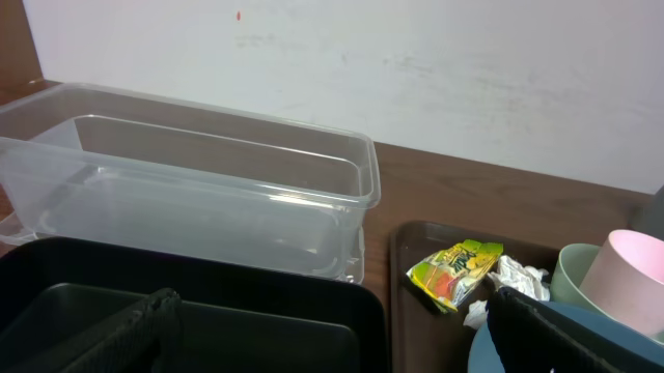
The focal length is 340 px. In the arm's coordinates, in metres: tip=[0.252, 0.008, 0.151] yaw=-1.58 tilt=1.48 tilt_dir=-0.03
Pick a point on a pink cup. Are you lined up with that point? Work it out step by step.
Pink cup: pixel (624, 280)
Going straight down, the gripper lands: below the picture
Error right in the picture ≈ 0.255 m
Error up in the picture ≈ 0.127 m
Picture right, in the arm's axes = (cos(yaw), sin(yaw)) = (cos(-1.58), sin(-1.58)) = (-0.009, -1.000)
Picture up, in the arm's axes = (-sin(yaw), cos(yaw)) = (1.000, -0.009)
Move = error right · picture right + error up · picture up = 0.255 · (-0.009, -1.000) + 0.127 · (1.000, -0.009) = (0.125, -0.256) m
Target = tip + move = (0.252, 0.008) + (0.125, -0.256) = (0.377, -0.248) m
Length of the move = √(0.125² + (-0.256)²) = 0.285 m
Lined up (within 0.02 m)? 0.285 ≥ 0.02, so no
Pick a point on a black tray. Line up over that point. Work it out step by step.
Black tray: pixel (271, 320)
Going straight down, the gripper lands: below the picture
Error right in the picture ≈ -0.020 m
Error up in the picture ≈ 0.107 m
Picture right, in the arm's axes = (cos(yaw), sin(yaw)) = (cos(-1.58), sin(-1.58)) = (-0.009, -1.000)
Picture up, in the arm's axes = (-sin(yaw), cos(yaw)) = (1.000, -0.009)
Move = error right · picture right + error up · picture up = -0.020 · (-0.009, -1.000) + 0.107 · (1.000, -0.009) = (0.107, 0.019) m
Target = tip + move = (0.252, 0.008) + (0.107, 0.019) = (0.359, 0.027) m
Length of the move = √(0.107² + 0.019²) = 0.109 m
Lined up to begin with (within 0.02 m)? 0.109 ≥ 0.02, so no
